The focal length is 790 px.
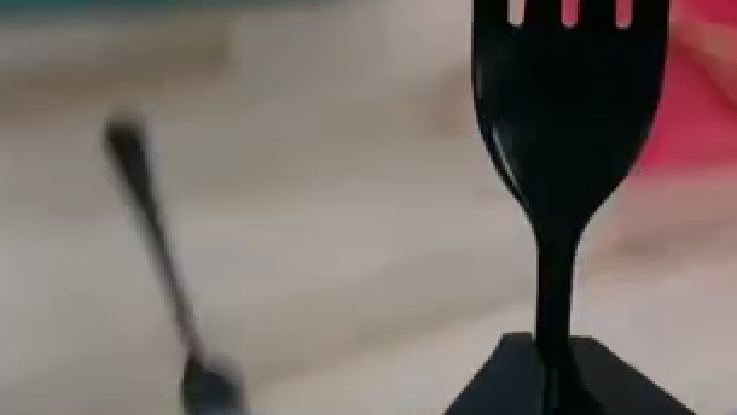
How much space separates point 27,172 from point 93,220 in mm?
36

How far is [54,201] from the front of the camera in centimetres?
35.4

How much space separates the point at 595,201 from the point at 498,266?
10.28 inches

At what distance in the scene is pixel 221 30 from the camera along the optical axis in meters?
0.390

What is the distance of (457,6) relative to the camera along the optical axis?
15.98 inches

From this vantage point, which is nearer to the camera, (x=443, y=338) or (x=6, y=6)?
(x=443, y=338)

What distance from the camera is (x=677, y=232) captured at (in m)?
0.370

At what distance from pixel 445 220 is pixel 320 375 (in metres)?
0.090

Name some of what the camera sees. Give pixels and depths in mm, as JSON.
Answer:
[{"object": "black fork", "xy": [569, 59], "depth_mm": 100}]

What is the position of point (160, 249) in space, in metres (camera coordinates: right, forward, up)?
(-0.087, 0.350, -0.018)

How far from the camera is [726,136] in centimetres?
38.8

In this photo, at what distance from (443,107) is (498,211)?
59 mm

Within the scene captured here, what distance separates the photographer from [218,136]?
371 millimetres

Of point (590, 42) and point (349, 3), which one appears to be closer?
point (590, 42)

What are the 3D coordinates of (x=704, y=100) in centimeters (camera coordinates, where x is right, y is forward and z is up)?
(17.8, 39.5, 5.7)

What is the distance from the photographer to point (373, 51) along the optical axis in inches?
15.44

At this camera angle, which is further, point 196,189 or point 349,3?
point 349,3

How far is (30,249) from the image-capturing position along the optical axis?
34.6cm
